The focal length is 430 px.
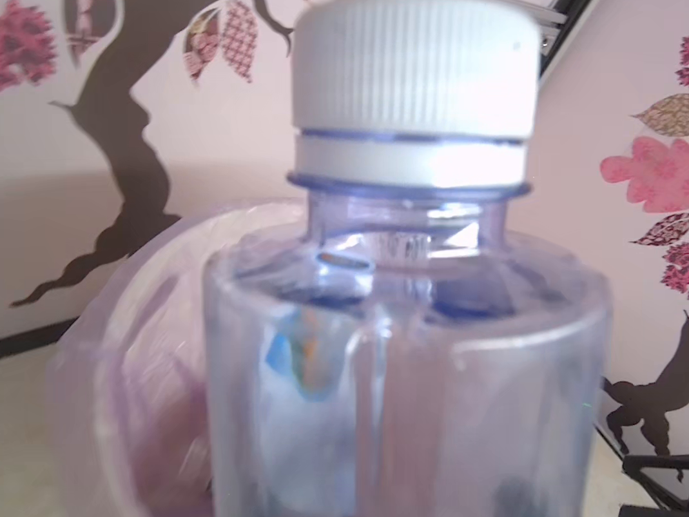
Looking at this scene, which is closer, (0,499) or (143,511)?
(143,511)

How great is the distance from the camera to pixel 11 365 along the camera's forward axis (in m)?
0.492

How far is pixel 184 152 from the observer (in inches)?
19.78

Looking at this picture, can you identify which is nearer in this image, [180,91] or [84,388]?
[84,388]

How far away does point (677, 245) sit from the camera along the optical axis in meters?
0.621

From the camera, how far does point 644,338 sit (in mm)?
685

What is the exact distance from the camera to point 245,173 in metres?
0.578

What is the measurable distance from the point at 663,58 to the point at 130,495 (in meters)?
0.779

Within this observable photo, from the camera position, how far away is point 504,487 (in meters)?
0.066

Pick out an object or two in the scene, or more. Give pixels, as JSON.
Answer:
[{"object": "bin", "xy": [131, 423]}, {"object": "close clear bottle", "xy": [399, 423]}]

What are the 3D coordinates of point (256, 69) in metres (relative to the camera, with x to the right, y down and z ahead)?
(-0.092, -0.190, 0.476)

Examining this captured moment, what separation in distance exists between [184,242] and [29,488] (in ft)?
1.025

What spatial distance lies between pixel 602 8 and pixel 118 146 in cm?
70.7

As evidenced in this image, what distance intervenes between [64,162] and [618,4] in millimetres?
762

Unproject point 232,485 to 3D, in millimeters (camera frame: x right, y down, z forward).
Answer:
(-17, 34, 71)

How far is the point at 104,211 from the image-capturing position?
1.640 ft

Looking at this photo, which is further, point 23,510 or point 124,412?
point 23,510

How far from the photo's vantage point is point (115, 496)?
189mm
